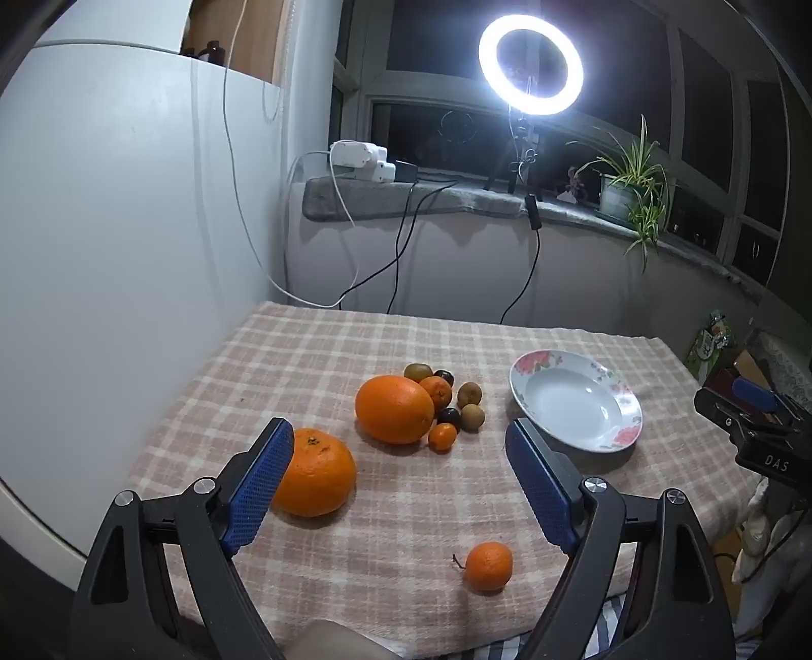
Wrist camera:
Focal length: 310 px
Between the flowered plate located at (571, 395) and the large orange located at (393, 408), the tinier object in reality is the large orange.
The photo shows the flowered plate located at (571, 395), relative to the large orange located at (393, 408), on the right.
